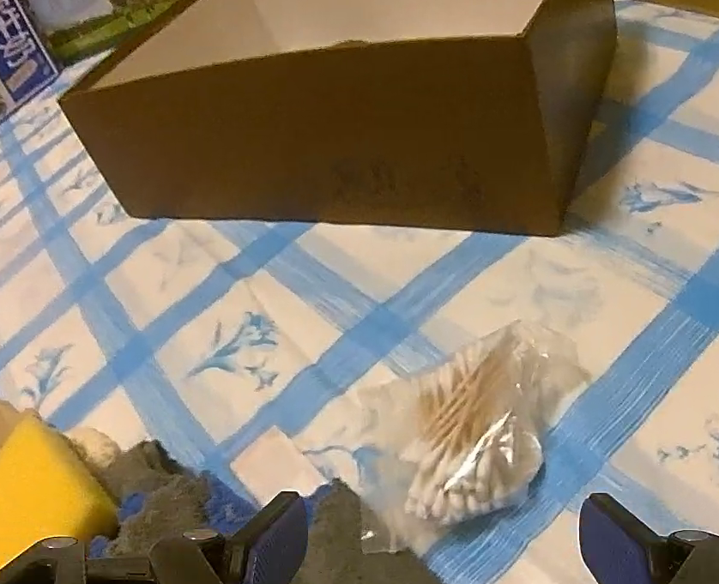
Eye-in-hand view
The depth of the spot at (581, 496) is 22.7 centimetres.
The depth of the spot at (78, 229) is 52.1 centimetres.
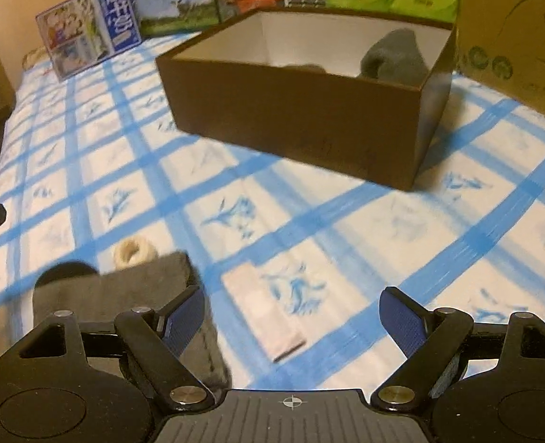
The depth of the spot at (295, 4) is 68.3 centimetres.
The depth of the spot at (289, 356) is 25.2 centimetres.
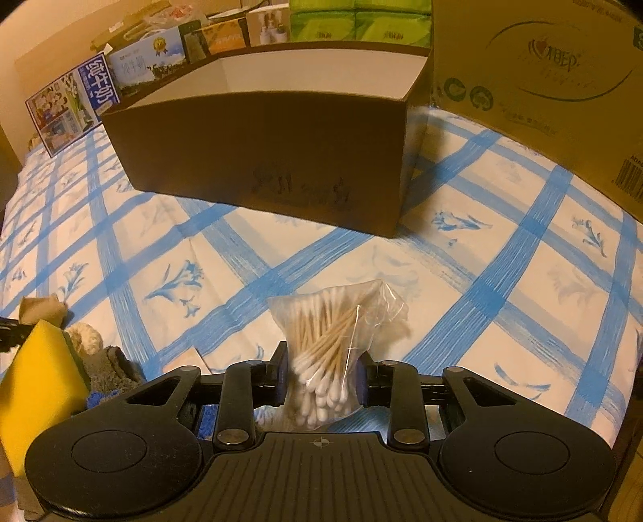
The depth of the spot at (307, 422) is 12.5 centimetres.
The depth of the spot at (565, 335) is 16.8 centimetres.
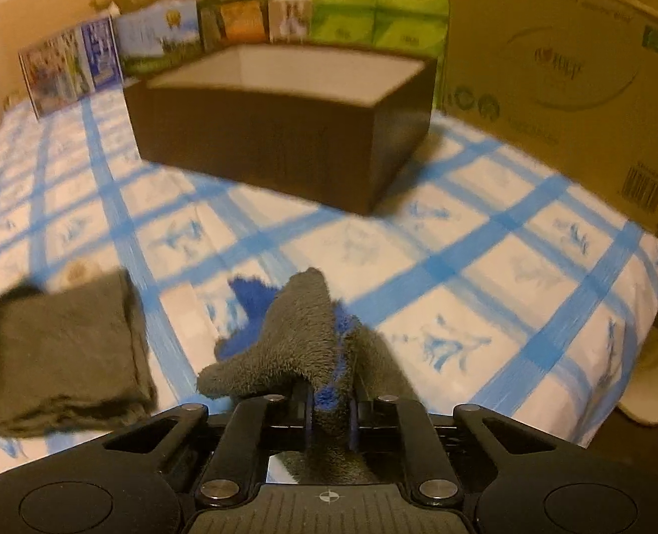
The depth of the spot at (434, 214) is 36.5 centimetres.
The depth of the spot at (173, 500) is 4.9 centimetres.
